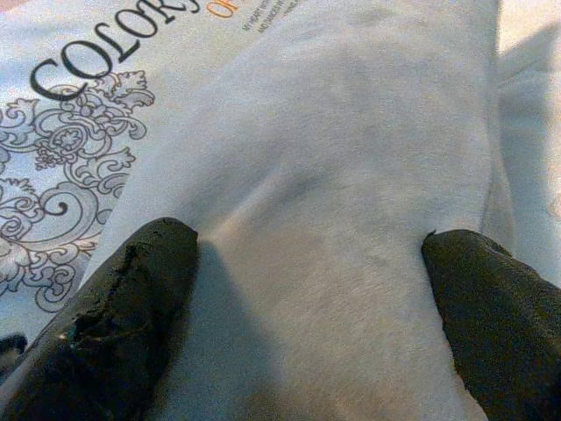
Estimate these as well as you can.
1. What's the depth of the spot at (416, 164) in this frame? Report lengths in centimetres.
Around 12.1cm.
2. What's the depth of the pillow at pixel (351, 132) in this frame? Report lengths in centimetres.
Around 12.2cm.
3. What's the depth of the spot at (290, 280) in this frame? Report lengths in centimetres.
Around 9.6cm.
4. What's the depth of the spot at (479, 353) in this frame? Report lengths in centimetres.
Around 7.7cm.
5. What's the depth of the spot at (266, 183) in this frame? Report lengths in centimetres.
Around 11.4cm.
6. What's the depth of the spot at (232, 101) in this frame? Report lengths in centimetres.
Around 12.4cm.
